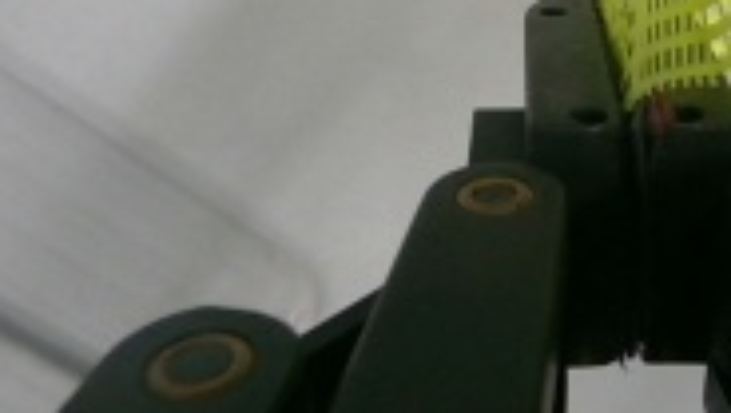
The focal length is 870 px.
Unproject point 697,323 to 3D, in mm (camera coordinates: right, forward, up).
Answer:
(35, 87, -13)

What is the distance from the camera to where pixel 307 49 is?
0.176 meters

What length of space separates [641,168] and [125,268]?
0.424ft

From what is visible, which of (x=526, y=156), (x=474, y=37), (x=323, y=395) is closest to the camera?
(x=323, y=395)

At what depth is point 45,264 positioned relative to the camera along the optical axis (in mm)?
188

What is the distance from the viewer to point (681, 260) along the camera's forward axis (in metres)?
0.084

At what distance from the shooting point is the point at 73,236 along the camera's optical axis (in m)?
0.187

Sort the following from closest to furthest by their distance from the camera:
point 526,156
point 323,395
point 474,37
point 323,395, point 526,156, point 474,37

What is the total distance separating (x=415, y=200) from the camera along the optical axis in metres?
0.184

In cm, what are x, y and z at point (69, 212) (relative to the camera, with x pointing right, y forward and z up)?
(-5.6, 18.5, 0.0)

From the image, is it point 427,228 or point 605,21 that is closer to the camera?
point 427,228

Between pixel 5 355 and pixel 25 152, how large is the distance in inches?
1.64

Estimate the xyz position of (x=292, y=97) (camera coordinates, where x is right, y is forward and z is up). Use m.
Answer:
(-0.014, 0.178, 0.022)

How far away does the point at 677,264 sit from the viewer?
0.084 metres

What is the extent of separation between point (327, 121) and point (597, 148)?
0.335 ft

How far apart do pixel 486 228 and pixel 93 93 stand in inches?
4.84

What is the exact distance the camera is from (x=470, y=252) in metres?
0.072

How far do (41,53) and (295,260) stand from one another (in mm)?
62

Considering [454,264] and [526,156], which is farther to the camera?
[526,156]

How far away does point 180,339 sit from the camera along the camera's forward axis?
68 mm

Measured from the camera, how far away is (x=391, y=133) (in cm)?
18.0

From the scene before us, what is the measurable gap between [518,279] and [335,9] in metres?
0.116

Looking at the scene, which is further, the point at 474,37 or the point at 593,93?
the point at 474,37
